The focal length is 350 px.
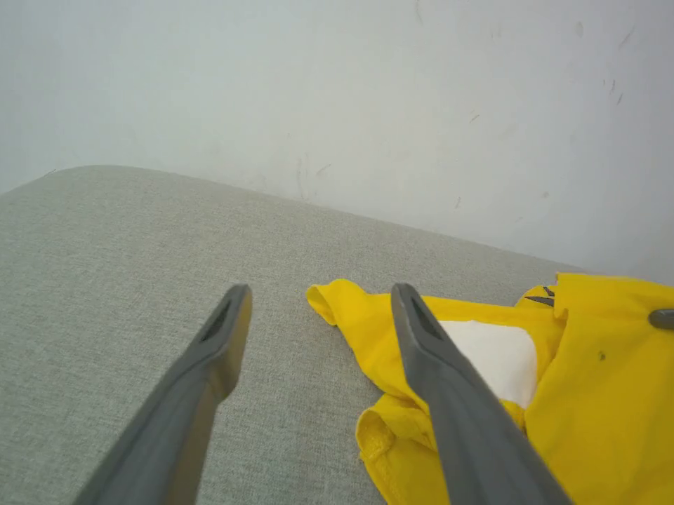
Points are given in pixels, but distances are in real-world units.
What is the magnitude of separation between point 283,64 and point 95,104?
0.33 metres

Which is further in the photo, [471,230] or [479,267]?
[471,230]

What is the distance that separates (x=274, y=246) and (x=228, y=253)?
0.142ft

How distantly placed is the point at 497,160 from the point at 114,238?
20.21 inches

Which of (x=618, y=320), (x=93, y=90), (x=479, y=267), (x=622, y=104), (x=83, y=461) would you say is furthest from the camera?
(x=93, y=90)

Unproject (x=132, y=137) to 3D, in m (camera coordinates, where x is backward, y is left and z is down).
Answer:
(-0.577, 0.349, -0.195)

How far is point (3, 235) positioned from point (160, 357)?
8.12 inches

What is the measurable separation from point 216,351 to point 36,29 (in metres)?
0.69

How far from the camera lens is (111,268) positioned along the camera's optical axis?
261 mm

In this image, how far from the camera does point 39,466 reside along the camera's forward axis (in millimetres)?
154

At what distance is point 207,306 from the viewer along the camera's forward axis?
244 mm

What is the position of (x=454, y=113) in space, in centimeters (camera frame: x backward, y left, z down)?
(-50.0, -16.9, -20.2)

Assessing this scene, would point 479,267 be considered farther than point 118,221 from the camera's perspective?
Yes

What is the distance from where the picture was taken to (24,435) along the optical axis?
6.37 inches

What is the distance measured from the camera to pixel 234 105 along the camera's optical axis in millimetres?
529

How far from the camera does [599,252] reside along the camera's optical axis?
1.969 feet

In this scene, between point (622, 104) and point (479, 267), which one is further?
point (622, 104)

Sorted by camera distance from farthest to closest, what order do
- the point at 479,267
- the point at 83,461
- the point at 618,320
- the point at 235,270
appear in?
the point at 479,267
the point at 235,270
the point at 618,320
the point at 83,461

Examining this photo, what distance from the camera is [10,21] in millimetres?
486

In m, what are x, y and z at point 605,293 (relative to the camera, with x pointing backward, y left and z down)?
(-0.237, -0.183, 0.028)

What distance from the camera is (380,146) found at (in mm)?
540

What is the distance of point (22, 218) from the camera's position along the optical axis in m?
0.31

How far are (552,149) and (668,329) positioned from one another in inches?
14.89
